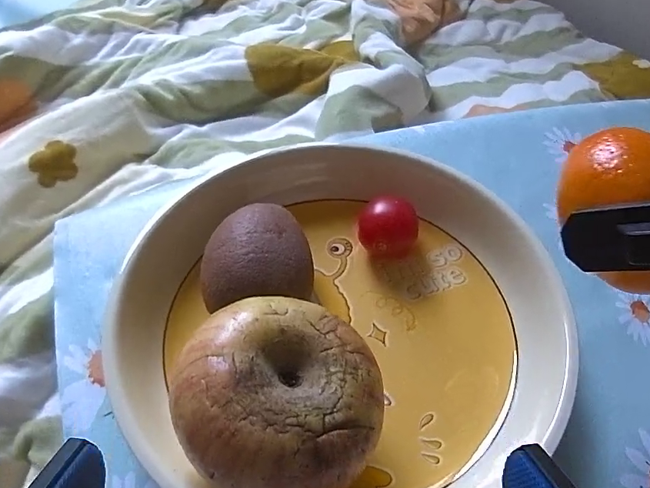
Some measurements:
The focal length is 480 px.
* **est. distance the cream plate at pixel 548,331 to the brown kiwi at pixel 258,258 (m):** 0.13
* **the red cherry tomato at pixel 388,227 breadth (m):** 0.03
* **3D dist the wrinkled apple at pixel 277,402 to the red cherry tomato at pixel 388,227 (m):** 0.12
